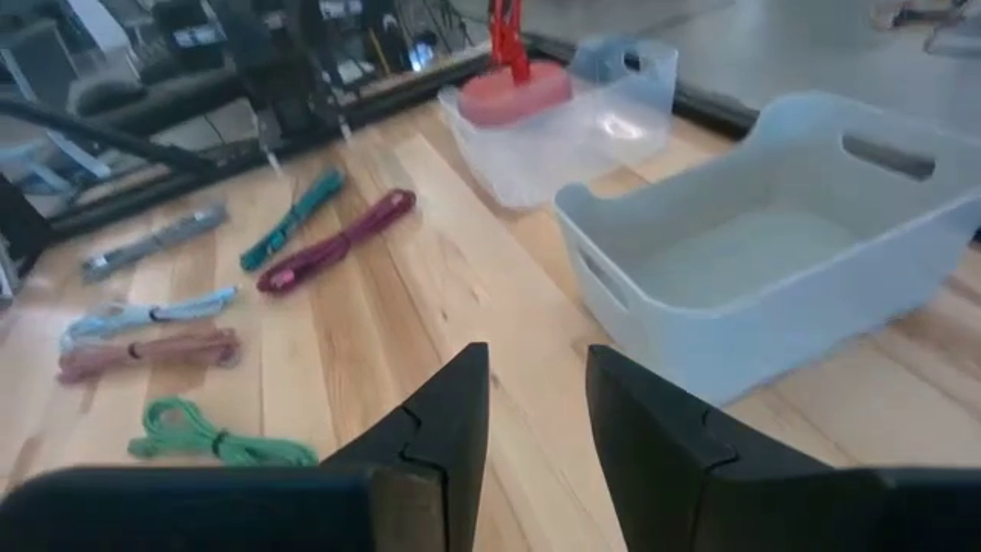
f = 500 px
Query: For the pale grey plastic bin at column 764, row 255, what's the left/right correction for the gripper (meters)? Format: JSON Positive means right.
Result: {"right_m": 0.174}
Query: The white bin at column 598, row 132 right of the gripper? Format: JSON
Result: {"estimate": true}
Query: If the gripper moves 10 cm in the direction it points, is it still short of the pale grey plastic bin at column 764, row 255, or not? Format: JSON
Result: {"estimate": true}
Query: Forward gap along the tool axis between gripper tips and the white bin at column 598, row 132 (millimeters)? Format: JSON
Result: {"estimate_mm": 359}
